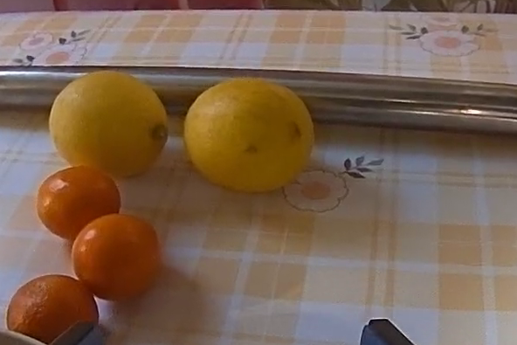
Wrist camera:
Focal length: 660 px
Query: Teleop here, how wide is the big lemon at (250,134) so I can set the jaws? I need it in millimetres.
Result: 59 millimetres
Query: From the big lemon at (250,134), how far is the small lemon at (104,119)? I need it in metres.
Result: 0.073 metres
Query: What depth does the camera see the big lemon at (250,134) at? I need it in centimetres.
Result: 28.6 centimetres
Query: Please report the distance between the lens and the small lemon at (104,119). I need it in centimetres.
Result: 30.9 centimetres
